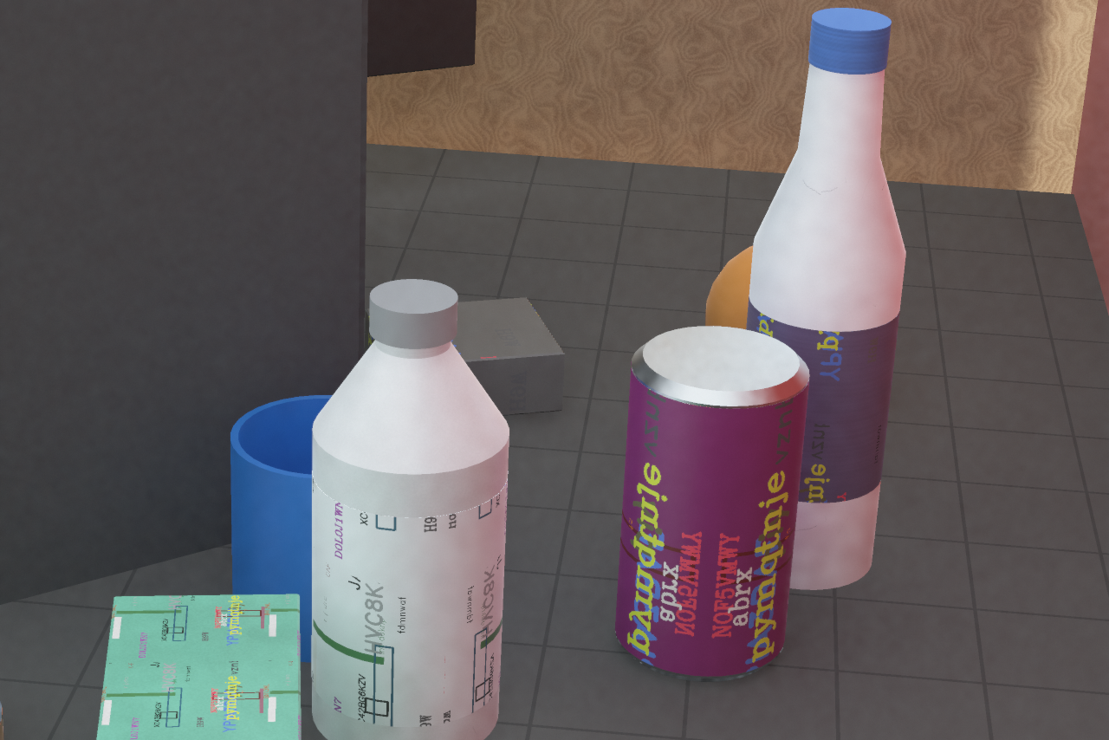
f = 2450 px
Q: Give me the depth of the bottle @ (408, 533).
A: approximately 0.83 meters
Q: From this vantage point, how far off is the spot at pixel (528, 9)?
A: approximately 1.46 meters
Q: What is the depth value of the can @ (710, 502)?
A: approximately 0.89 meters
